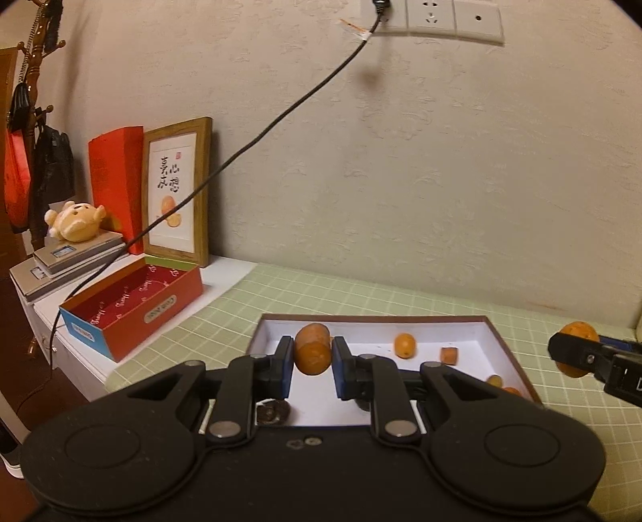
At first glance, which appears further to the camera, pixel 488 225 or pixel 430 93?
pixel 488 225

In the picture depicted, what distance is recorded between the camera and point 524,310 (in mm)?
457

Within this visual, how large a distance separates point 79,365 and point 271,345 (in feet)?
1.12

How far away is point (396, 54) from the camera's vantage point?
1.343ft

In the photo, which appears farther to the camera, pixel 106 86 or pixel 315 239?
pixel 106 86

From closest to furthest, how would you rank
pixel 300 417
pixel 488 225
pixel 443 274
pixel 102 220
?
pixel 300 417 → pixel 488 225 → pixel 443 274 → pixel 102 220

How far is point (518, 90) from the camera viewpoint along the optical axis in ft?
1.14

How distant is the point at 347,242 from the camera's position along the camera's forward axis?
0.59 m

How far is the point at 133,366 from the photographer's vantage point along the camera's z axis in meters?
0.35

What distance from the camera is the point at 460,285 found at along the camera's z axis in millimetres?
531

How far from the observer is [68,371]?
48.8 cm

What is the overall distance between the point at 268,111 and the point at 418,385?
1.971ft

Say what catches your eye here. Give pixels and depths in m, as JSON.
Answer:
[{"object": "oblong orange fruit", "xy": [313, 348], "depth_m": 0.134}, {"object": "green-gridded worktop", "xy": [321, 297], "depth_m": 0.525}, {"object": "white tray", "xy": [476, 347], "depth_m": 0.386}]

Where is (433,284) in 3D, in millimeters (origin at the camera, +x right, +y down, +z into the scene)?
(233, 24, 554)

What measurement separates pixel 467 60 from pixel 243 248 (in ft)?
2.06

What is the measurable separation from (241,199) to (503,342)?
1.934 feet

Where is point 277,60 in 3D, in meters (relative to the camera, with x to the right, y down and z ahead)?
(-0.076, -0.429, 0.492)

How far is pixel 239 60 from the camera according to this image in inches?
20.38
